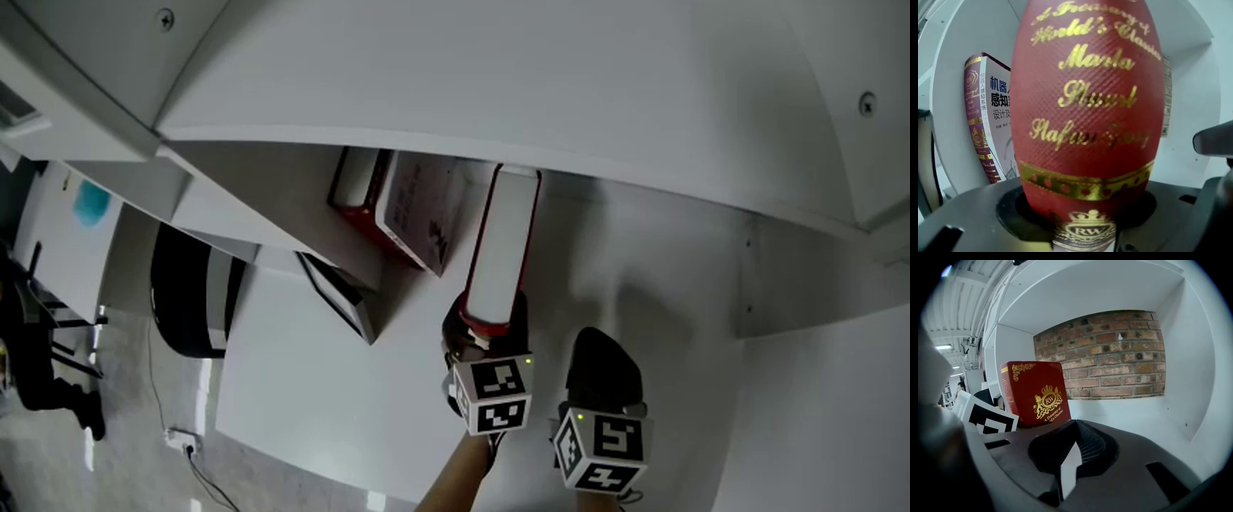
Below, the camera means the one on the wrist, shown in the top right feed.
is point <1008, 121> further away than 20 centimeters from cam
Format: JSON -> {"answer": false}
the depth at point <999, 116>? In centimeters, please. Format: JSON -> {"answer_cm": 12.8}
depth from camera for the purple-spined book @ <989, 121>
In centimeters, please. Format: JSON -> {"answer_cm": 10.4}
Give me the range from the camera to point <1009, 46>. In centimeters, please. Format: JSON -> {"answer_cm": 22.6}
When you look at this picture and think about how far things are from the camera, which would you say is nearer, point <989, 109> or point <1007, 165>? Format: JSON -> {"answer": "point <989, 109>"}
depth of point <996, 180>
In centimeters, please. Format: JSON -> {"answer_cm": 12.7}
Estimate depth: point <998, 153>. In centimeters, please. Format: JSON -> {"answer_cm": 11.6}
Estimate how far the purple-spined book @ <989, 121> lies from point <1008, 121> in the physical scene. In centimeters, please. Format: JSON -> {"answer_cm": 4.7}
